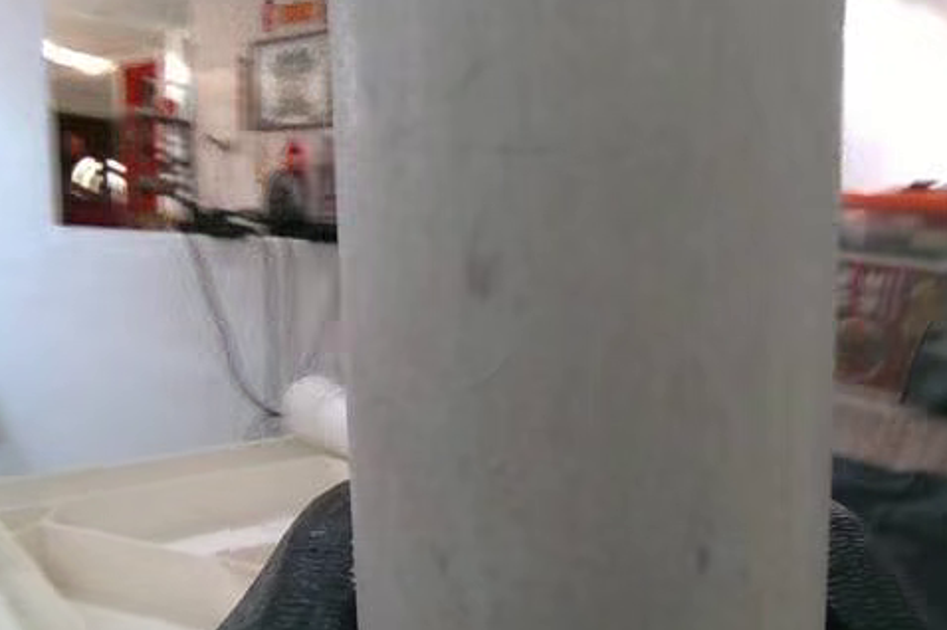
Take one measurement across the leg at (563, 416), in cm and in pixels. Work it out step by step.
Physical size ≈ 3.5 cm
Endpoints: (353, 416), (829, 416)
Size in the image = 829 - 353 = 476 px
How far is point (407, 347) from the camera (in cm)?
5.5
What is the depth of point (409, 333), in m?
0.055
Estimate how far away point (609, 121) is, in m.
0.052
